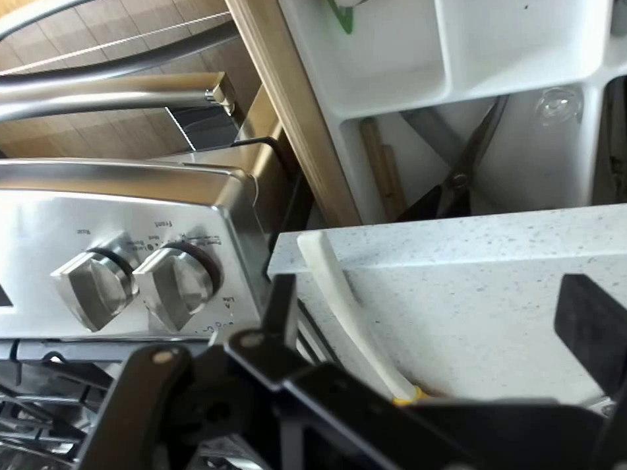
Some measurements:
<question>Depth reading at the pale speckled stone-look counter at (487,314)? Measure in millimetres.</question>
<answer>333</answer>
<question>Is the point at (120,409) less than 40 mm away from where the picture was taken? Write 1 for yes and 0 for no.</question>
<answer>0</answer>
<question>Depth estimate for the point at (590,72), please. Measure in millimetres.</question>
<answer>304</answer>
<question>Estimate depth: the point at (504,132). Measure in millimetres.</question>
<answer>384</answer>
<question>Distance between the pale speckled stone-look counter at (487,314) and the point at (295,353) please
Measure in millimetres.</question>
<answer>259</answer>
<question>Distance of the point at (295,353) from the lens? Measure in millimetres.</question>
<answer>108</answer>
